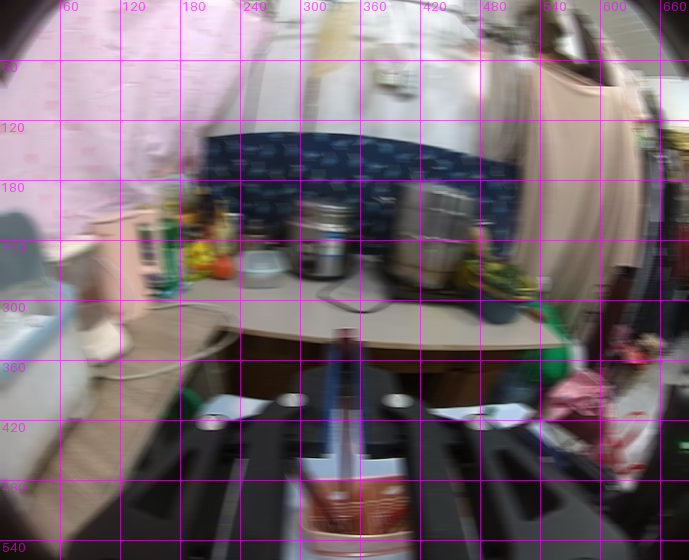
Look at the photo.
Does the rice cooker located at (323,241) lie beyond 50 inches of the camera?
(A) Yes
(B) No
(B) No
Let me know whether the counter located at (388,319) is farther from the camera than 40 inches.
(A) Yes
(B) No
(B) No
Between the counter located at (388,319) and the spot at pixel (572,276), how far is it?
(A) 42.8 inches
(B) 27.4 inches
(A) 42.8 inches
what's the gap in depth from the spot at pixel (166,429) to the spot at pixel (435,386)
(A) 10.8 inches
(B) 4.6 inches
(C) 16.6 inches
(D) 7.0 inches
(C) 16.6 inches
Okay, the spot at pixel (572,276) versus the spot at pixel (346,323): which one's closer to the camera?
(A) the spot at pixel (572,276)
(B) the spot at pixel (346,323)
(B) the spot at pixel (346,323)
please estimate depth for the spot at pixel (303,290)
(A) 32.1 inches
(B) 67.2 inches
(A) 32.1 inches
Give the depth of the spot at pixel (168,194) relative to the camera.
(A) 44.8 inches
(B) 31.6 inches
(B) 31.6 inches
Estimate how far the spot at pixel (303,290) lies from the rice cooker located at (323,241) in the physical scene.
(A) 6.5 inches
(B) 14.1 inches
(A) 6.5 inches
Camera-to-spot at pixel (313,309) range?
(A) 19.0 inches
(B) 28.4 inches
(B) 28.4 inches
